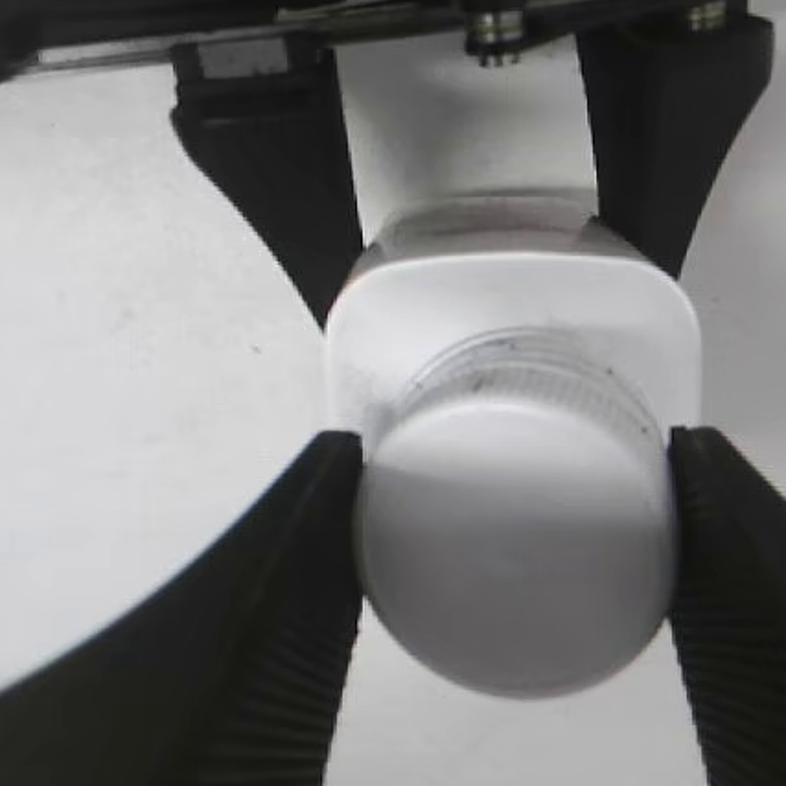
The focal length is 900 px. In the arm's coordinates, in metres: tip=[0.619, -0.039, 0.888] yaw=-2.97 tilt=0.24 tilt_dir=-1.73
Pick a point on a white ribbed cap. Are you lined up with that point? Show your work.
White ribbed cap: pixel (514, 538)
Going straight down, the gripper lands at: (518, 500)
Gap right in the image ≈ -0.004 m
Gap up in the image ≈ 0.007 m (measured in the arm's xy plane; from this camera angle, the point appears below the landing spot)
Image right, in the arm's axes = (cos(yaw), sin(yaw)) = (cos(-2.97), sin(-2.97)) = (-0.985, -0.171)
Image up, in the arm's axes = (-sin(yaw), cos(yaw)) = (0.171, -0.985)
Move = gap right * image right + gap up * image up = -0.004 * (-0.985, -0.171) + 0.007 * (0.171, -0.985) = (0.005, -0.006) m
New position = tip + move = (0.619, -0.039) + (0.005, -0.006) = (0.624, -0.045) m
Length of the move = sqrt(0.005^2 + (-0.006)^2) = 0.008 m
Lined up (within 0.02 m)? 0.008 < 0.02, so yes
